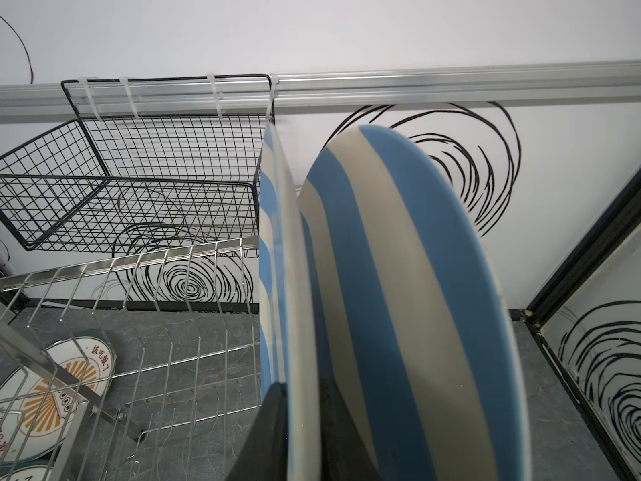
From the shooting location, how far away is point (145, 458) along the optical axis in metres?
0.39

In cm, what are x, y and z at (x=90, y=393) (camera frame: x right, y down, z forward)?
(-28.7, 17.9, 31.4)

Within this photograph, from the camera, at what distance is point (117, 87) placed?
306 millimetres

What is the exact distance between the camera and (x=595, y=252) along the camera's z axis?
48.4 cm

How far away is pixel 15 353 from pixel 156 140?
10.77 inches

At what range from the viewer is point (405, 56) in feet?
1.07

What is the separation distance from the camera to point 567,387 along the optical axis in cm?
49.6

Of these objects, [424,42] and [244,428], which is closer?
[424,42]

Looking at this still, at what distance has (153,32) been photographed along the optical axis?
0.30 m

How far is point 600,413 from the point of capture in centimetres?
50.0

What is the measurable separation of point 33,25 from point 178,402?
1.770ft

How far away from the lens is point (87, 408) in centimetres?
30.6

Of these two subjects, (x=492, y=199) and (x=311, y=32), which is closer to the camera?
(x=311, y=32)

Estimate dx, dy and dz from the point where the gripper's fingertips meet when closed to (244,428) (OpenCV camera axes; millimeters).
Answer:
(-116, 233, 332)

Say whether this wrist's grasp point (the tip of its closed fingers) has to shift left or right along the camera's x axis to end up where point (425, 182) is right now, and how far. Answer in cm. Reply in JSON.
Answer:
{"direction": "right", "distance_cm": 4.0}

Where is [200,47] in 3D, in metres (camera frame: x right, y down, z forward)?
(-0.146, -0.220, 0.314)

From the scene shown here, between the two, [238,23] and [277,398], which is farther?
[238,23]

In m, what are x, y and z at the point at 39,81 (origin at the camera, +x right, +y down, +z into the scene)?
(-0.387, -0.205, 0.338)

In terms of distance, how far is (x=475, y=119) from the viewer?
14.85 inches

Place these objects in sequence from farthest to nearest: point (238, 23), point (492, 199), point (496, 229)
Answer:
point (496, 229) > point (492, 199) > point (238, 23)

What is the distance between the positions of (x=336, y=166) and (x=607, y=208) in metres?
0.54

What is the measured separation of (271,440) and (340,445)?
1.6 cm

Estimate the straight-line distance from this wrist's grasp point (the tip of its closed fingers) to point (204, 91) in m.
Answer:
0.34

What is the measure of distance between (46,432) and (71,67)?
20.68 inches

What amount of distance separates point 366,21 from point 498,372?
353 mm

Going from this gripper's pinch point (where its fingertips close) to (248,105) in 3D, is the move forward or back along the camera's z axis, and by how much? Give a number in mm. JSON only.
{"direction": "forward", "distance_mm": 232}

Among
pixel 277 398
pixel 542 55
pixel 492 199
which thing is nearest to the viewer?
pixel 277 398
